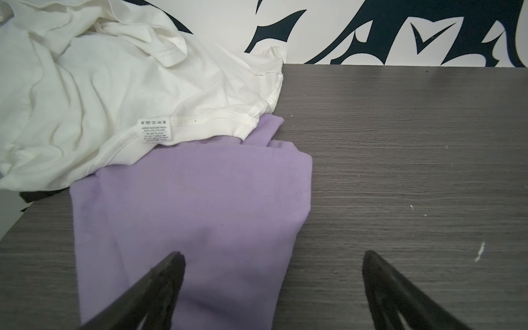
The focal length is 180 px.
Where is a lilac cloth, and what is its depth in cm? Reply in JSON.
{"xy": [213, 198], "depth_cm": 15.5}
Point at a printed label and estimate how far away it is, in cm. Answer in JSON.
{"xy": [154, 126], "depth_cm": 19.2}
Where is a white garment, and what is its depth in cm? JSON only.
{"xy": [99, 64], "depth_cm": 20.5}
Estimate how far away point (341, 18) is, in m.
0.35
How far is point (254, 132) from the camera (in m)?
0.23
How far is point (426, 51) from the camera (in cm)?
39.1
